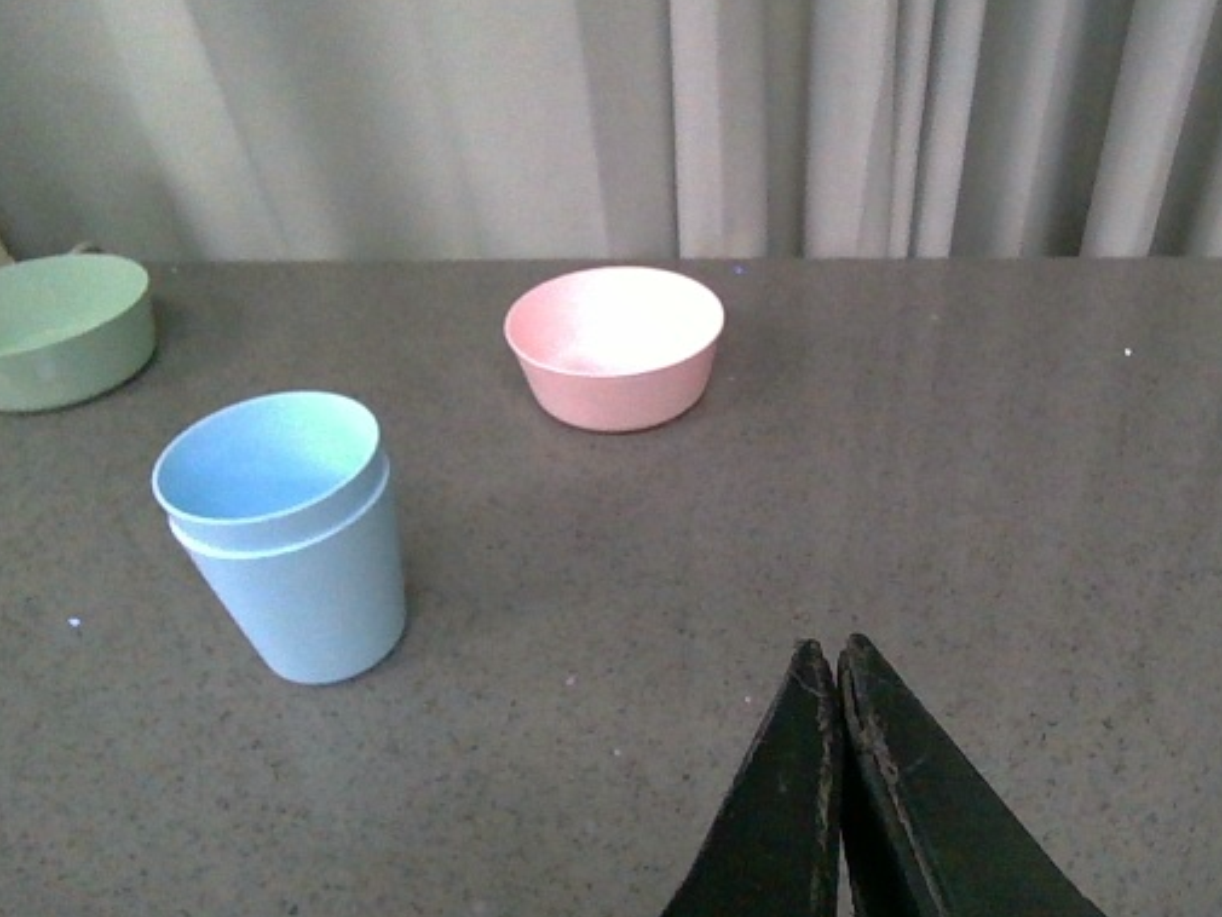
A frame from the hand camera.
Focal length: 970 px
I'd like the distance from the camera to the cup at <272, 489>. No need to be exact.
0.38 m

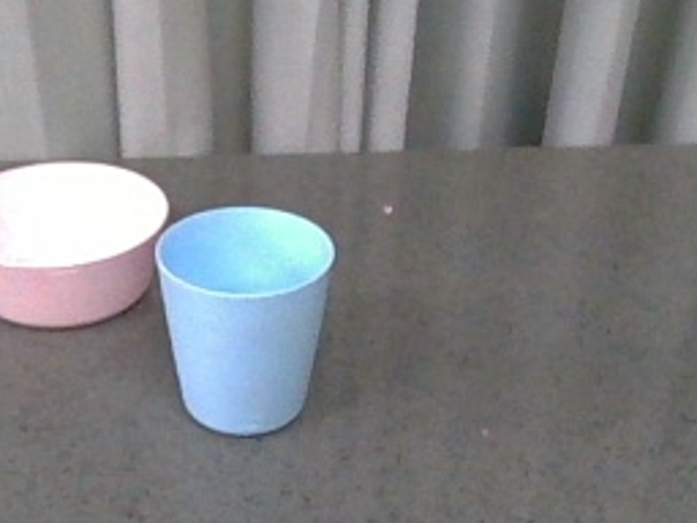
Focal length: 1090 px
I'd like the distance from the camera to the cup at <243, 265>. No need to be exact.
0.50 m

